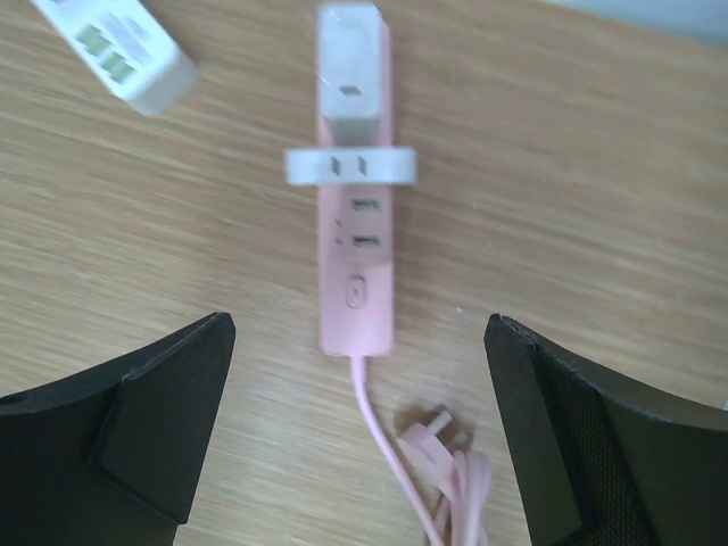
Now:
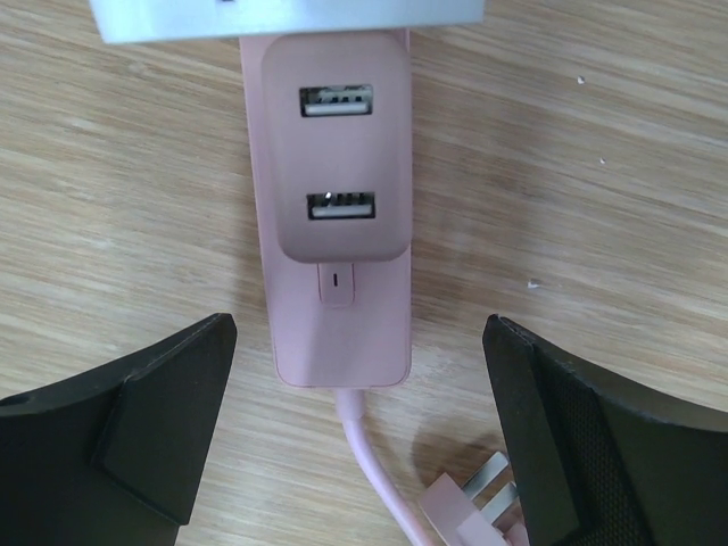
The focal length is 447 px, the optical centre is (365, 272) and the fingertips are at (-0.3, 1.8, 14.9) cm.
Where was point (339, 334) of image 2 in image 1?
[355, 322]
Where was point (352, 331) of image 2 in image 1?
[362, 320]
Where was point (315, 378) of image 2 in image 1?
[341, 348]
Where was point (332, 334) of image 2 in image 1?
[351, 321]
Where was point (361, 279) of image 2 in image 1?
[368, 291]
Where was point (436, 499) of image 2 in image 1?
[410, 436]
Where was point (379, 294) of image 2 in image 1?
[376, 300]
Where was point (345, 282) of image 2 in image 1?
[359, 292]
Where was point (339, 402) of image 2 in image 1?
[353, 371]
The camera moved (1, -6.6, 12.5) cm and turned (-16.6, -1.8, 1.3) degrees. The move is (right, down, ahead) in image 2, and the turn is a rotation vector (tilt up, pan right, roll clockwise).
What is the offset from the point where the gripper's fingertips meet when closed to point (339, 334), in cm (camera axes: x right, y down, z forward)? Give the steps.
Same point in image 1: (355, 322)
Lens distortion: small
With the camera's turn undone = (355, 322) rotated by (16.6, 1.8, -1.3) degrees = (369, 191)
Shift in y = 191 - 334 = -143 px
Pixels from centre = 191 - 272 = -81 px
Depth = (focal length · move down - pixels from centre · move ahead) / shift = (447 · (-6.6) - (-81) · 12.5) / (-143) = (-2950.2 - (-1012.5)) / (-143) = -1937.7 / (-143) = 13.6 cm
Right of the camera = (x - centre x) · depth / focal length = (339 - 365) · 13.6 / 447 = -0.8 cm
Down from the camera = (y - centre y) · depth / focal length = (334 - 272) · 13.6 / 447 = 1.9 cm
Offset = (right, down, depth) - fingertips = (-0.8, 1.9, 13.6) - (-0.3, 1.8, 14.9) = (-0.5, 0.1, -1.3) cm
Between the fingers? yes
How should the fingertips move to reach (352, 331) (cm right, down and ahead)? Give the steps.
Same point in image 1: (362, 320)
Lens distortion: small
With the camera's turn undone = (362, 320) rotated by (16.6, 1.8, -1.3) degrees = (376, 189)
Shift in y = 189 - 331 = -142 px
Pixels from centre = 189 - 272 = -83 px
Depth = (focal length · move down - pixels from centre · move ahead) / shift = (447 · (-6.6) - (-83) · 12.5) / (-142) = (-2950.2 - (-1037.5)) / (-142) = -1912.7 / (-142) = 13.5 cm
Right of the camera = (x - centre x) · depth / focal length = (352 - 365) · 13.5 / 447 = -0.4 cm
Down from the camera = (y - centre y) · depth / focal length = (331 - 272) · 13.5 / 447 = 1.8 cm
Offset = (right, down, depth) - fingertips = (-0.4, 1.8, 13.5) - (-0.3, 1.8, 14.9) = (-0.1, 0.0, -1.4) cm
Between the fingers? maybe
